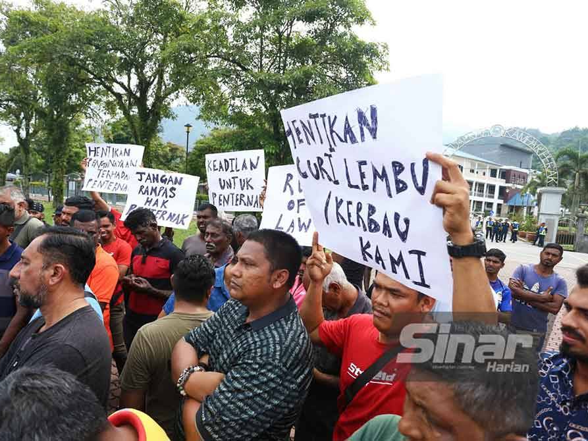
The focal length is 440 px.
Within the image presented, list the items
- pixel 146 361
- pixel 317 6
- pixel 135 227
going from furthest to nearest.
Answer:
pixel 317 6, pixel 135 227, pixel 146 361

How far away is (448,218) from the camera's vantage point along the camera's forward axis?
1.69 meters

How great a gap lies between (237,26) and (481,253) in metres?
14.5

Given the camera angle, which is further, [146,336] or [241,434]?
[146,336]

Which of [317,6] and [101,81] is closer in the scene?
[317,6]

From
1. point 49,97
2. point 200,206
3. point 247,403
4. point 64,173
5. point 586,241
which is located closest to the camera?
point 247,403

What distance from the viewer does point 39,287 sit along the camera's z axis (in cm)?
230

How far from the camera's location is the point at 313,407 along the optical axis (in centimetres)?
270

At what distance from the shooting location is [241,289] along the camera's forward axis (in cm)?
220

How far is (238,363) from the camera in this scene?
1.95 metres

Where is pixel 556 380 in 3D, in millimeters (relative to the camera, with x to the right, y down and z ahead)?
(1157, 705, 1941)

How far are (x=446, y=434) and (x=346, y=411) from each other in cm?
100

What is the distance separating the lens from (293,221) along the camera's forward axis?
402 cm

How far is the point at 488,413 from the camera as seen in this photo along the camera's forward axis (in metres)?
1.23

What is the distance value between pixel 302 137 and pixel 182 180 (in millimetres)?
3706

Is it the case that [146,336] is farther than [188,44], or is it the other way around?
[188,44]

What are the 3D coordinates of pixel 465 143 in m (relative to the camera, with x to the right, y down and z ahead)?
(16.11, -7.28, 41.23)

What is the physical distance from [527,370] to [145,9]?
18781 mm

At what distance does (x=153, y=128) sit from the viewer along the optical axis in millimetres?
19169

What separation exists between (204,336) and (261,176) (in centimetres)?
366

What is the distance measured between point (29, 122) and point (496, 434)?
30.8 meters

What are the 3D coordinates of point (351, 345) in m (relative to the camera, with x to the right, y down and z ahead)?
(0.30, 0.66, 2.30)

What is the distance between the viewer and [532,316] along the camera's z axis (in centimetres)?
502
